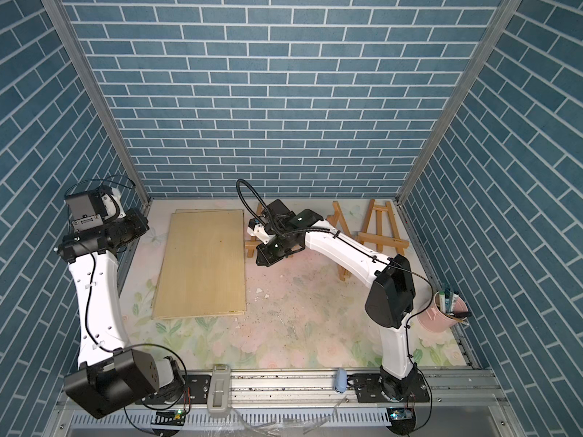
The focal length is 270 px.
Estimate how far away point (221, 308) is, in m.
0.884
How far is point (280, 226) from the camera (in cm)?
68.2
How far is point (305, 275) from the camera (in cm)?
99.1
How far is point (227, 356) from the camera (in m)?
0.814
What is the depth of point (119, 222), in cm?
60.8
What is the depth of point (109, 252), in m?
0.481
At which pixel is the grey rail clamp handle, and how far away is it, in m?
(219, 380), 0.739 m
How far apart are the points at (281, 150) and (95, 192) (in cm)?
70.4
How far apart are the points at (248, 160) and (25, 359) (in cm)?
89.9
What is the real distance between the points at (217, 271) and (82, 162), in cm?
56.0
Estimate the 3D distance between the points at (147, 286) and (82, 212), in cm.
51.0
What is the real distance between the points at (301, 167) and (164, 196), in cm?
65.0
